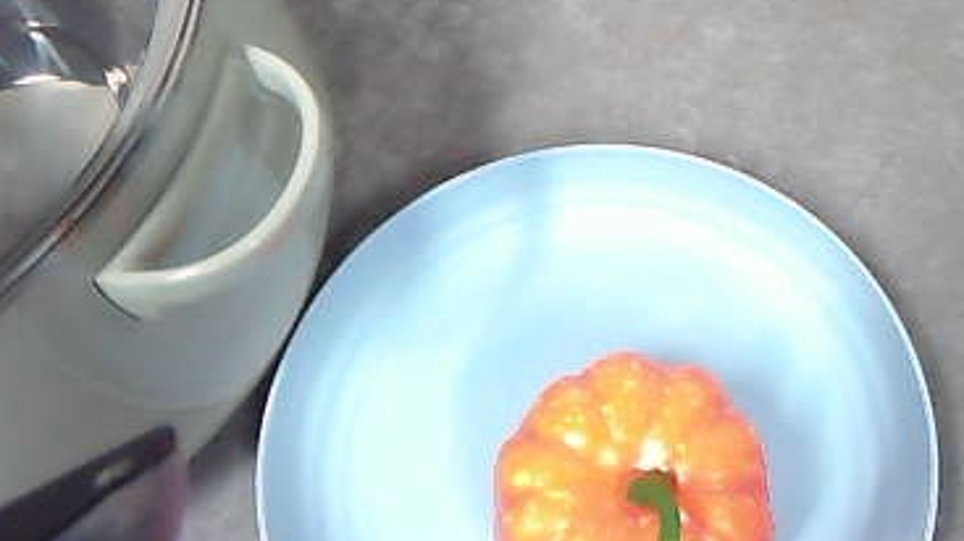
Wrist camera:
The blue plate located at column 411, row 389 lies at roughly 39 cm from the camera.
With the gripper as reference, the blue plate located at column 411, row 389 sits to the left.
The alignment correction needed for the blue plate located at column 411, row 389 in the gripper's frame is 6 cm left and 12 cm down.
